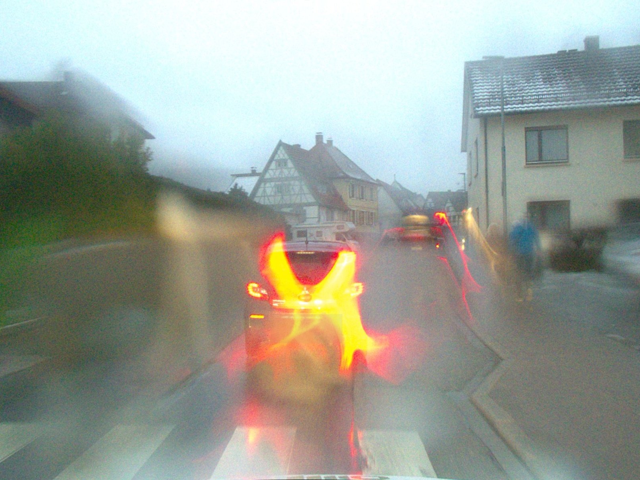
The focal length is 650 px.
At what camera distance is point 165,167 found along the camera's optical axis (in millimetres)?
19942

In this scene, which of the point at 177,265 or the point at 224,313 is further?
the point at 177,265

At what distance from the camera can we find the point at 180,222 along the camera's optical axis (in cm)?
2137

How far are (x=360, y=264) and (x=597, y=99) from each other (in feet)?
65.9

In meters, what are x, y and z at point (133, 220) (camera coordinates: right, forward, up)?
(-5.14, 17.66, 0.52)

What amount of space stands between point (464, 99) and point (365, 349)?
2547 centimetres

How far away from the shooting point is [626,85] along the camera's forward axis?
2520 centimetres

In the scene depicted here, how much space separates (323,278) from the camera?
7776 millimetres

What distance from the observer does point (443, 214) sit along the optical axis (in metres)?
54.0

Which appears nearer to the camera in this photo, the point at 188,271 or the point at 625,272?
the point at 625,272

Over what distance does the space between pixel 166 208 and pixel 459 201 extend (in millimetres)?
37337

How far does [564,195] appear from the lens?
2484cm

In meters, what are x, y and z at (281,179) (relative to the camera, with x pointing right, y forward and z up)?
(-3.89, 65.20, 5.87)

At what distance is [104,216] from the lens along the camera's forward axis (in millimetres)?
16592

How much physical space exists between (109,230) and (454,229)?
47951 millimetres

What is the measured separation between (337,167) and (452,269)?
143 ft

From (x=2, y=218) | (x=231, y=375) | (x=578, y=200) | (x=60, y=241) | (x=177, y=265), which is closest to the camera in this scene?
(x=231, y=375)

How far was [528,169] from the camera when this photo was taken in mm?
24890

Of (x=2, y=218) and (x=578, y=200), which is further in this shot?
(x=578, y=200)

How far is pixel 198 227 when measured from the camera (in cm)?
2317

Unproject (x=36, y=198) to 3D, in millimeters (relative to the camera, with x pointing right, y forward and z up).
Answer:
(-6852, 15449, 967)

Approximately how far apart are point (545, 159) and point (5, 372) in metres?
22.1

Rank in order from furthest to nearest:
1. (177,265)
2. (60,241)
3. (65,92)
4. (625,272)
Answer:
(65,92), (177,265), (60,241), (625,272)
